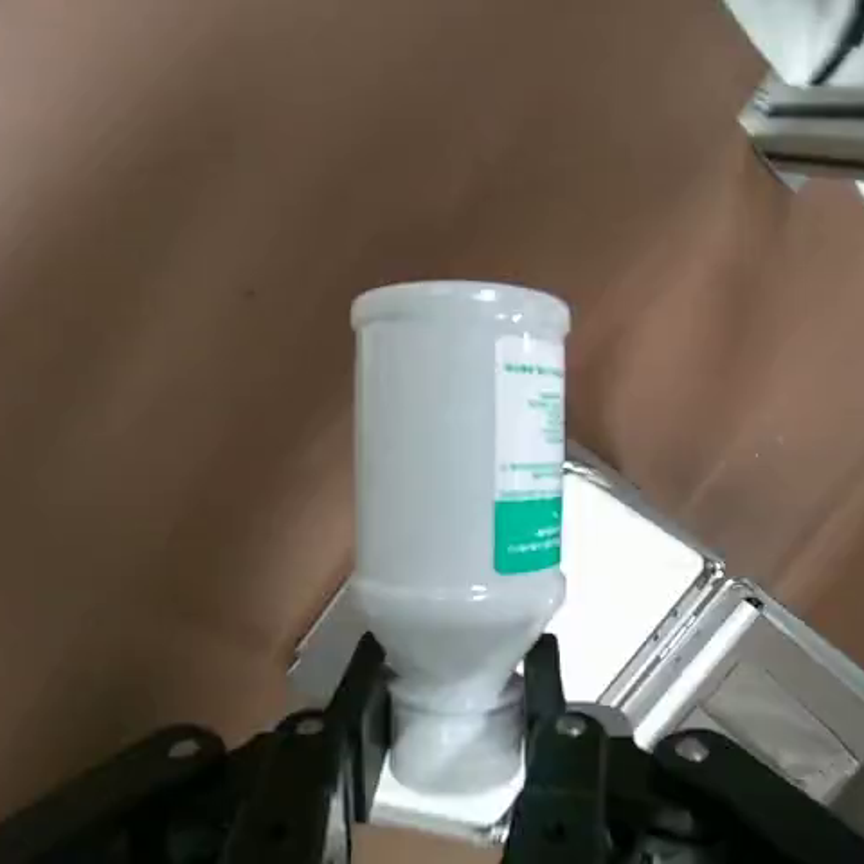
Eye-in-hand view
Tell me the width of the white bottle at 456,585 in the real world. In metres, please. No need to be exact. Somewhere near 0.04 metres.
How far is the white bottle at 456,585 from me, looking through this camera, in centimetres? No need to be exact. Looks like 13 centimetres.
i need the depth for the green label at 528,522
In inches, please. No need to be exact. About 5 inches from the camera.
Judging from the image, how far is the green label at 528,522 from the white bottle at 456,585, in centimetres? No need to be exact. My estimate is 2 centimetres.
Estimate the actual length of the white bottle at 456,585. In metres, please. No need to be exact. Approximately 0.10 metres.
